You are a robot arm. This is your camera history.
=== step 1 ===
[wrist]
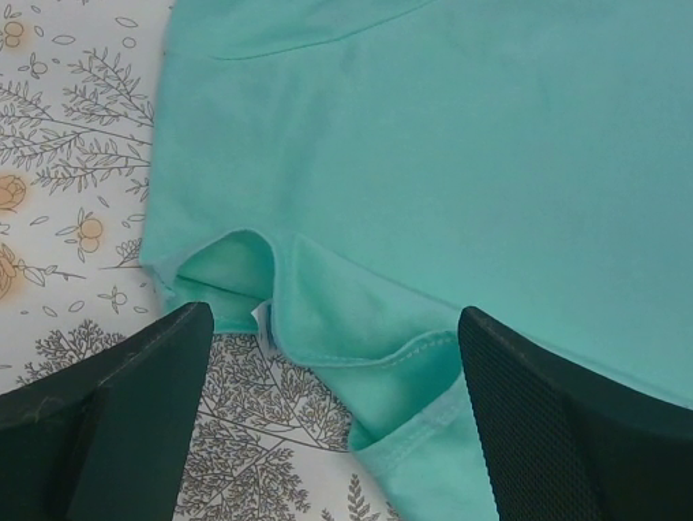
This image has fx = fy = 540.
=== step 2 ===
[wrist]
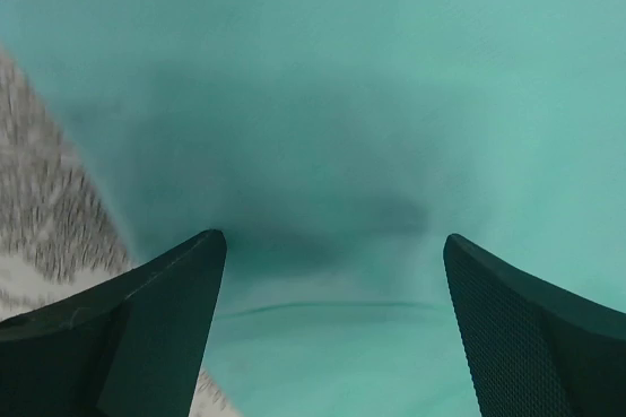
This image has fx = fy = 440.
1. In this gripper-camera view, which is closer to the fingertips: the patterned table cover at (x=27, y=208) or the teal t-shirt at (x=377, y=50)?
the teal t-shirt
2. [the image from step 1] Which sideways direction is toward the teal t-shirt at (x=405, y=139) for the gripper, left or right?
right
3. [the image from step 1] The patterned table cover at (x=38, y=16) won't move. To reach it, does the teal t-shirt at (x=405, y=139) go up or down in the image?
up
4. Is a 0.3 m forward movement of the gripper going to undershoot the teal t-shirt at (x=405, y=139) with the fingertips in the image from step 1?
no
